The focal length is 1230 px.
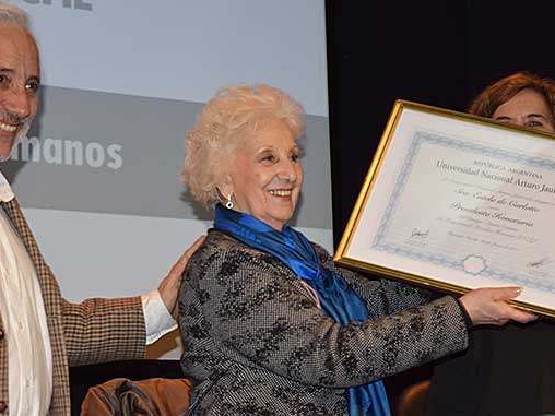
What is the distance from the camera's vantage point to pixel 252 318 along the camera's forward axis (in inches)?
103

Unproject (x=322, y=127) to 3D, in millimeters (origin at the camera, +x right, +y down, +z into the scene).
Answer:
(172, -308, 4695)

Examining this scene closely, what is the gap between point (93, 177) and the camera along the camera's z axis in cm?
406

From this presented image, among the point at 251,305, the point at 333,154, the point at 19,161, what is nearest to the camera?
the point at 251,305

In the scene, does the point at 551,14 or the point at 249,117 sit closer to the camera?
the point at 249,117

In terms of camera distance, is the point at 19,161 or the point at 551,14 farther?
the point at 551,14

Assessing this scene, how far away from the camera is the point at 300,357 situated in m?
2.57

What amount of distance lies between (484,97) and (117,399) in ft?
4.13

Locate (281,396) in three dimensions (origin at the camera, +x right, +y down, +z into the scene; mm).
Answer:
(8, 403, 2635)

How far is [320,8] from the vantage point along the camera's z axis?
4801mm

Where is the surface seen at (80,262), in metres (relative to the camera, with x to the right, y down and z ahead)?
(-0.64, 0.18, 3.99)

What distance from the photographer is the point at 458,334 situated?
262 centimetres

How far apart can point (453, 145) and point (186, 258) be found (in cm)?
71

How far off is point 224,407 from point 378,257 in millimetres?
508

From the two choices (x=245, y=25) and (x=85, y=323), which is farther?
(x=245, y=25)

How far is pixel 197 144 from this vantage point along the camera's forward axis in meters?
2.97

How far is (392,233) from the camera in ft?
9.41

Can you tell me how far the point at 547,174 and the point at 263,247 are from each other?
729 millimetres

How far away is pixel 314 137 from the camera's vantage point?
4.66m

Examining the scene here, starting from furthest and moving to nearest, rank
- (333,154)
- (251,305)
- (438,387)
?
(333,154), (438,387), (251,305)

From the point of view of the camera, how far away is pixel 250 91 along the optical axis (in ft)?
9.92

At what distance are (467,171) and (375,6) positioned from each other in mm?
2508

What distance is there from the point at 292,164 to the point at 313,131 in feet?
5.78
